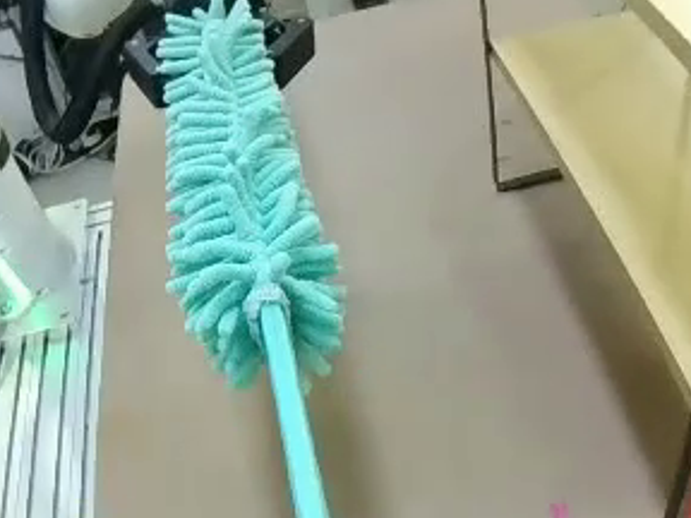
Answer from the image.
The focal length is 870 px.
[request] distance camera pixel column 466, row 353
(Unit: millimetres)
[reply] About 675 mm from the camera.
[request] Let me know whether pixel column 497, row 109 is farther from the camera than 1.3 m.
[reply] no
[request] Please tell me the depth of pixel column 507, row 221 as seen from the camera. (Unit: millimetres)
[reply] Pixel column 507, row 221 sits about 764 mm away.
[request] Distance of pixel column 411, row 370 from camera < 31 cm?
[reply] no
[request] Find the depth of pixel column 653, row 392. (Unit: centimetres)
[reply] I'd say 59.5 cm.
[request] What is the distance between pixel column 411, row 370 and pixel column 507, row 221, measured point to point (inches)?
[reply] It comes to 6.8 in.
